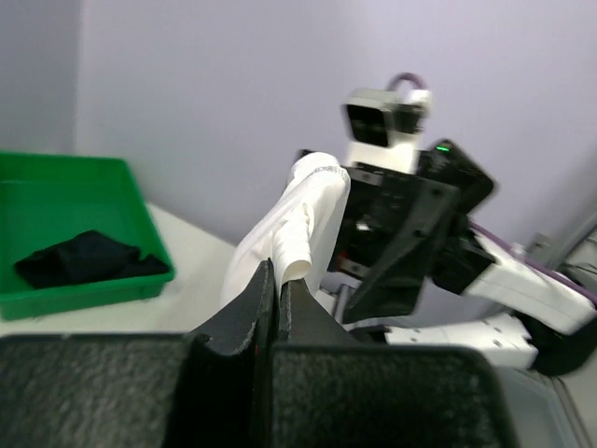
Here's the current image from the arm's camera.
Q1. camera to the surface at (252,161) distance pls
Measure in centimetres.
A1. 75.9 centimetres

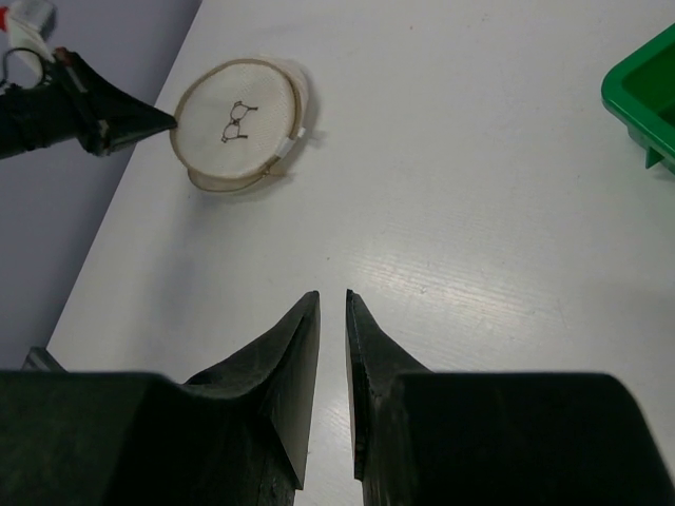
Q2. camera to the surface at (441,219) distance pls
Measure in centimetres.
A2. 35.9 centimetres

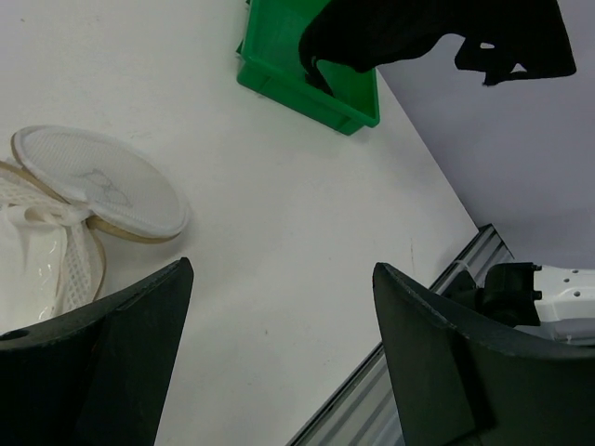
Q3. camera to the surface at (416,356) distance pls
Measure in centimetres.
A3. 9.7 centimetres

